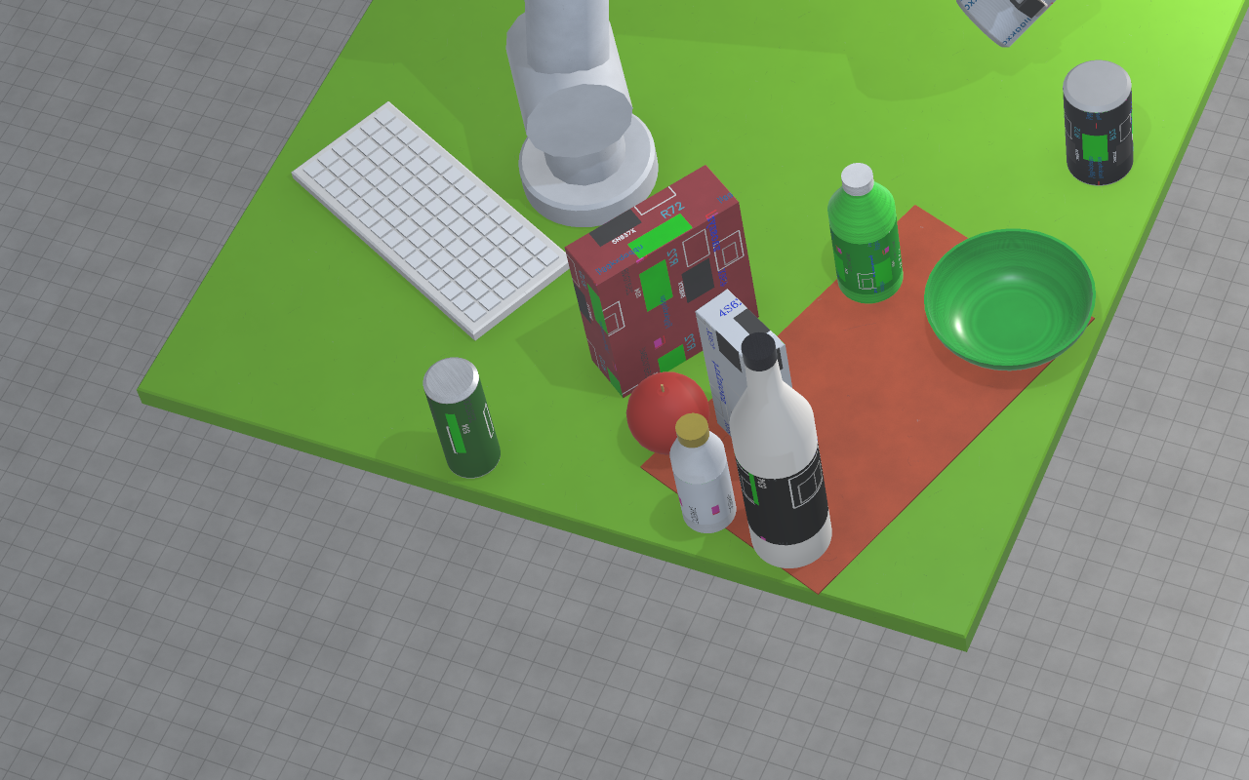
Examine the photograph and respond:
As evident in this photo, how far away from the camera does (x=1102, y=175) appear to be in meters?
3.459

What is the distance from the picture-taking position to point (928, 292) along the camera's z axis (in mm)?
3375

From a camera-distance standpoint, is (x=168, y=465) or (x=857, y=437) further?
(x=168, y=465)

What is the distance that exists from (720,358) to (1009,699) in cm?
112.1

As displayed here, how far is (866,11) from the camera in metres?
3.652

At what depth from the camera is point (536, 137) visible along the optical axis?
3.423m

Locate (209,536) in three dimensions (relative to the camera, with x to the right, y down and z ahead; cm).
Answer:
(-53.5, 18.9, 451.9)

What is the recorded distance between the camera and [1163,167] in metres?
3.481

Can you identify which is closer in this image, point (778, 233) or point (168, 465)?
point (778, 233)

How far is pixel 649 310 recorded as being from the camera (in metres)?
3.332

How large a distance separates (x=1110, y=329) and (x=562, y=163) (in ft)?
4.054

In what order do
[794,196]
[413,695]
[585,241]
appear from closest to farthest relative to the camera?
[585,241], [794,196], [413,695]

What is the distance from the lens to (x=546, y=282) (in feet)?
11.461

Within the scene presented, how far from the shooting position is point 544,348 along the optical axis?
11.334 ft

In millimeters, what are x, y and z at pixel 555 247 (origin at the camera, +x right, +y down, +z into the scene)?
(-69, -143, 3509)

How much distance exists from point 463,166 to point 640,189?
0.637 ft

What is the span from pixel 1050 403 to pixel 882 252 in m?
0.217
